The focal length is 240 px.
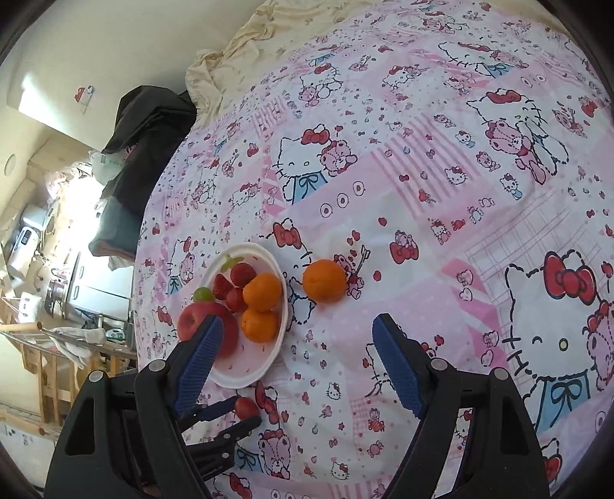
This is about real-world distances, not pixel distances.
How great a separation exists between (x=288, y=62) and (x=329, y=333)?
70.8 cm

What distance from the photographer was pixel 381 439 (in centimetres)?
14.1

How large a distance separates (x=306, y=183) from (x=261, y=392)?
0.868ft

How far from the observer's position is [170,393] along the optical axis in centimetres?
6.1

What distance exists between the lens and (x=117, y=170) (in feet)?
2.920

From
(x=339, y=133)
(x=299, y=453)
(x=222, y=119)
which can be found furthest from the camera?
(x=222, y=119)

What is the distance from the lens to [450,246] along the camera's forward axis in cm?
16.5

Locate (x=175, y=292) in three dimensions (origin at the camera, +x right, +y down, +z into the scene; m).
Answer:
(-0.237, 0.073, 0.414)

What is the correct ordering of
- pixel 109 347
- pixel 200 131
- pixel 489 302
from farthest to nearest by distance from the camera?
pixel 109 347 > pixel 200 131 > pixel 489 302

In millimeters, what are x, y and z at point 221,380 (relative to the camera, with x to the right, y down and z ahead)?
(-101, 166, 272)

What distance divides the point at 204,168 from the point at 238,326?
1.383ft

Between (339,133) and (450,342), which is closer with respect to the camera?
(450,342)

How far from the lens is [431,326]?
15.3 centimetres

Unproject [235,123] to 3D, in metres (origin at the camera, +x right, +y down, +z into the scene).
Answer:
(-0.160, -0.341, 0.531)

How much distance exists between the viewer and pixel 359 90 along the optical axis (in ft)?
0.944

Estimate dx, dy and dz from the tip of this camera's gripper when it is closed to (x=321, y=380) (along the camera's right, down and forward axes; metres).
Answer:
(0.023, 0.087, 0.080)

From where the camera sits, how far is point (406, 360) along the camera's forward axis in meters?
0.076

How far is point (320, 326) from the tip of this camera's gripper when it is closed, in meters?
0.106

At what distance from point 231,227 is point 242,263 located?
0.085m

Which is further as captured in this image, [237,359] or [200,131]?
[200,131]

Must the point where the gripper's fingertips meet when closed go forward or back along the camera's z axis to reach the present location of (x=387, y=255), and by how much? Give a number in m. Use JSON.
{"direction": "forward", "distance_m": 0.079}

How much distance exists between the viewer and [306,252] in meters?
0.271

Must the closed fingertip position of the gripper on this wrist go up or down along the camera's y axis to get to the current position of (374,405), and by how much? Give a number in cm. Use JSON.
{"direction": "down", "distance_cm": 8.8}

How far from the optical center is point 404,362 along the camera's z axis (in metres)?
0.076

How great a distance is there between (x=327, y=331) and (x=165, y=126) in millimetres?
1192

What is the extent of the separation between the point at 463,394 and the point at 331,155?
0.932ft

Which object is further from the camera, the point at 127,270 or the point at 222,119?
the point at 127,270
